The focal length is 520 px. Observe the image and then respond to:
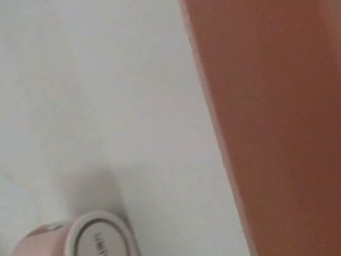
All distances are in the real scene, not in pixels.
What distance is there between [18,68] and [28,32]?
0.01 m

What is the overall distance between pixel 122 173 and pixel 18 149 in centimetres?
5.1

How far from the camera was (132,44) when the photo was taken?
0.15 m

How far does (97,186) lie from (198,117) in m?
0.05

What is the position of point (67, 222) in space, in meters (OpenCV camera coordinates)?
(-0.031, 0.029, 0.159)

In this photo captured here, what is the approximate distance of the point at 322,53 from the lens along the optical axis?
0.360 feet

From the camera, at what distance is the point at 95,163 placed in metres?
0.17

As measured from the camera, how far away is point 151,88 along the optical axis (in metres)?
0.15

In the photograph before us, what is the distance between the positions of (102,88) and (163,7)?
1.32 inches

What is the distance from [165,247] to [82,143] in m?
0.04

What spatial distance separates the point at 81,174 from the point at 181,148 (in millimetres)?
43

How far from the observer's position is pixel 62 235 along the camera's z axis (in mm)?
148

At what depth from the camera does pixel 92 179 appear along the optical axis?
0.17 meters

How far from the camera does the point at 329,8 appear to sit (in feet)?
0.37

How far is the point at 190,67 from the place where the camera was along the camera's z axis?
0.14 metres

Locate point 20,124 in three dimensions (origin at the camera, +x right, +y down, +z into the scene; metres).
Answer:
(-0.054, -0.001, 0.189)

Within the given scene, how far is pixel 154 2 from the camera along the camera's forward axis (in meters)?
0.14

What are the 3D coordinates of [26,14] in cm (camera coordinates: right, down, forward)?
(-4.9, -3.9, 17.8)
